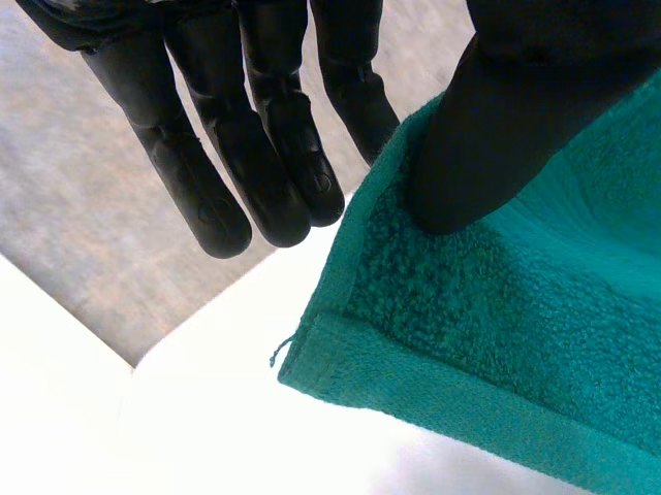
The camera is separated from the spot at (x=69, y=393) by 0.536 m.
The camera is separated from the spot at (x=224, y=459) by 0.398 m.
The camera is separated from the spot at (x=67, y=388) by 0.539 m.
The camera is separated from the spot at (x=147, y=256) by 0.683 m.
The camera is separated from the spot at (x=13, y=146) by 0.583 m.
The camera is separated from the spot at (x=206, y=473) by 0.396 m.
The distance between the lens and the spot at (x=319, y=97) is 0.705 m.
